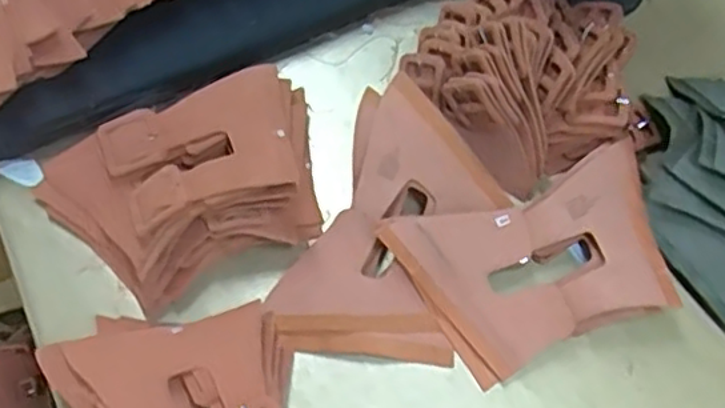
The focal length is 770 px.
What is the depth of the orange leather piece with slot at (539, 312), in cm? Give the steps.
Opposite edges: (376, 236), (634, 147)
Real size ≈ 22.0 cm
Apparent size = √((634 - 376)² + (236 - 147)²) = 273 px
Depth = focal length · real size / apparent size = 770 · 22.0 / 273 = 62.1 cm
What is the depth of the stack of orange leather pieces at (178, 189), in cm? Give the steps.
Opposite edges: (48, 213), (303, 92)
Real size ≈ 23.7 cm
Apparent size = √((303 - 48)² + (213 - 92)²) = 282 px
Depth = focal length · real size / apparent size = 770 · 23.7 / 282 = 64.7 cm
